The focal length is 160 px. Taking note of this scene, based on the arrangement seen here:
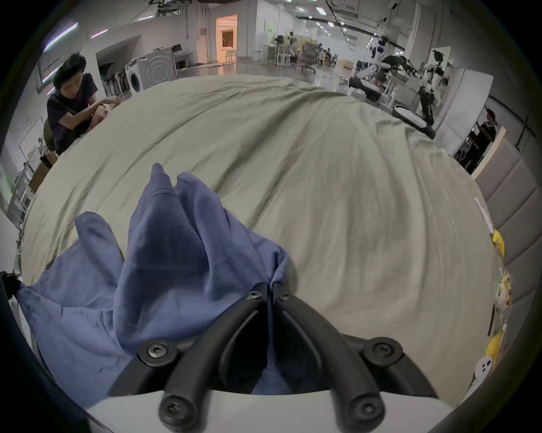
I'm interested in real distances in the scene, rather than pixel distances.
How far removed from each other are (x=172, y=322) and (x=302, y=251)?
120 mm

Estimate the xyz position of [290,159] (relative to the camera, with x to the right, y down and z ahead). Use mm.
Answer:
(24, -72, 193)

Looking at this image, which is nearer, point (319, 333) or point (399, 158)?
point (319, 333)

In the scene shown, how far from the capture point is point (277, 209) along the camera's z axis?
0.152 metres

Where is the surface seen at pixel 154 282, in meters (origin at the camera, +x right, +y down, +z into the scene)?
(-0.093, 0.052, 0.099)

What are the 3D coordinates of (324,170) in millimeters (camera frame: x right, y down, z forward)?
(67, -58, 188)

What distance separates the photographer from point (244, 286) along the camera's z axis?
0.112m

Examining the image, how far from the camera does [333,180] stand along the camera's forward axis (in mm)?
180

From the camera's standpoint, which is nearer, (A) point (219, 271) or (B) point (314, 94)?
(A) point (219, 271)

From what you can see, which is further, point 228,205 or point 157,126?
point 157,126

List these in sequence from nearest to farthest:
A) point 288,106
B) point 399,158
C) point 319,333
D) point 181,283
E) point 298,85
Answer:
point 319,333, point 181,283, point 399,158, point 288,106, point 298,85

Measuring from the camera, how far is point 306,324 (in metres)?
0.062

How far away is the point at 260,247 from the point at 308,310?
2.54 inches

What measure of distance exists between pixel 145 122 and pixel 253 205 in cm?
37.2

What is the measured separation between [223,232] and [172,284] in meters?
0.061

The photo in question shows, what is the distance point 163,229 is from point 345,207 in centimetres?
17.4

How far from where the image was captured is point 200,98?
32.3cm

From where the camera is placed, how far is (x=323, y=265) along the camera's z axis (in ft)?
0.418

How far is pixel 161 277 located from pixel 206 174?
0.119 meters

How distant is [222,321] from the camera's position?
0.063m

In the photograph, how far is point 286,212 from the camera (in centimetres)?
15.2

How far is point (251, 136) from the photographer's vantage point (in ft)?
0.708

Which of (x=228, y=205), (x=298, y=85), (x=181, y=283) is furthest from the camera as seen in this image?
(x=298, y=85)
